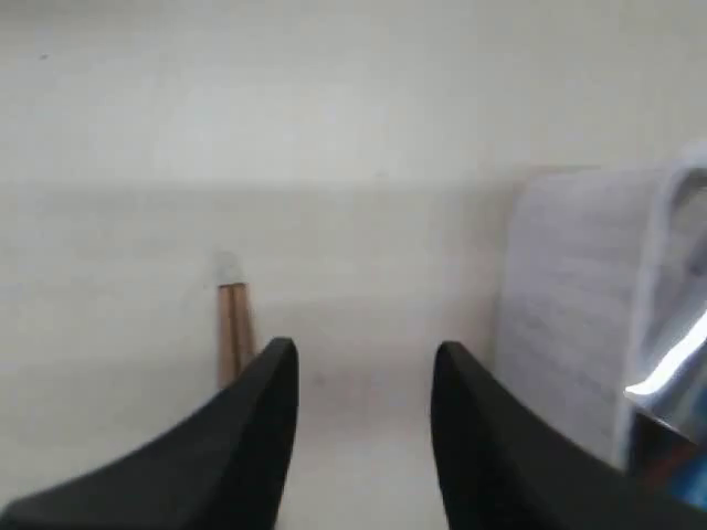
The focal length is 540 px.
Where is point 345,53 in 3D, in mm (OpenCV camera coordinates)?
(-3, -70, 202)

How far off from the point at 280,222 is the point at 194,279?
0.038 meters

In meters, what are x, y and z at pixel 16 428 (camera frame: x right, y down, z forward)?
(-0.121, 0.067, 0.197)

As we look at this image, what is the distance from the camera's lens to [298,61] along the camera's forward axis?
19.9cm

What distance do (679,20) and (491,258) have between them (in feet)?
0.414

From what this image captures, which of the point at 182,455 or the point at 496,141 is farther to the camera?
the point at 496,141

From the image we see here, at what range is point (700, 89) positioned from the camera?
0.770 ft

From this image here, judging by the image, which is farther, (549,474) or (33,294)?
(33,294)

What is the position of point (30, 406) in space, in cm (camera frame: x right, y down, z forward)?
(-11.6, 5.9, 19.7)

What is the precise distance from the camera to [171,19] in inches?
7.45

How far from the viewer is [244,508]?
2.77 inches

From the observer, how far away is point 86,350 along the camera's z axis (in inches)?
7.83

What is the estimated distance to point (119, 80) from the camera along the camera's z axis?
0.189 meters

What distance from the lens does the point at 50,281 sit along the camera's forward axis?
0.193 metres

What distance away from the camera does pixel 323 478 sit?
22.5 cm

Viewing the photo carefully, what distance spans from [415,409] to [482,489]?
0.153 meters

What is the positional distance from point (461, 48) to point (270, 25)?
0.073m

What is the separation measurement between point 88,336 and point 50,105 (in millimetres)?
82

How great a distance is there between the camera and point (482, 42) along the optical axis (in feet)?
0.695

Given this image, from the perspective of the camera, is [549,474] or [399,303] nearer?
[549,474]

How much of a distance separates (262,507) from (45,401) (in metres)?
0.150
